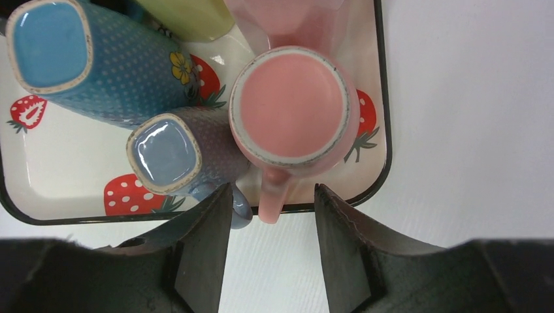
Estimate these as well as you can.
If the image were displayed upside down on a monitor, which of the handle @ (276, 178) or the salmon-pink ceramic mug would a viewer see further down the screen?
the salmon-pink ceramic mug
In a Cartesian frame with y pointing up over the image, would subtracting the y of the salmon-pink ceramic mug from the y of the handle give a negative or positive number?
negative
